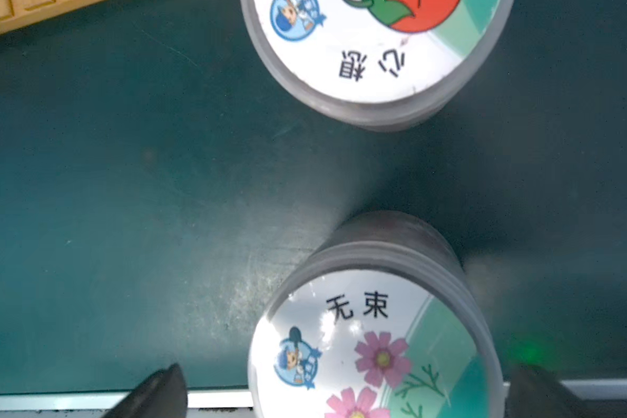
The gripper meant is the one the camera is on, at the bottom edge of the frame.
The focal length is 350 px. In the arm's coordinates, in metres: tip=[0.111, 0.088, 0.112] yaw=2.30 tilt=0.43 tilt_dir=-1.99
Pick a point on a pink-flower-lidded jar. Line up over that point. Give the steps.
Pink-flower-lidded jar: at (375, 382)
Spot straight below the gripper: (356, 354)
Gap right in the image ≈ 0.006 m
Gap up in the image ≈ -0.008 m
Image right, in the arm's axes = (cos(yaw), sin(yaw)) = (cos(2.30), sin(2.30)) = (-0.666, 0.746)
Image up, in the arm's axes = (-sin(yaw), cos(yaw)) = (-0.746, -0.666)
Move = gap right × image right + gap up × image up = 0.006 × (-0.666, 0.746) + (-0.008) × (-0.746, -0.666) = (0.002, 0.010) m
New position = tip + move = (0.111, 0.088) + (0.002, 0.010) = (0.113, 0.098) m
Distance to move = √(0.002² + 0.010²) = 0.010 m
Lined up to begin with (within 0.02 m)? 0.010 < 0.02, so yes
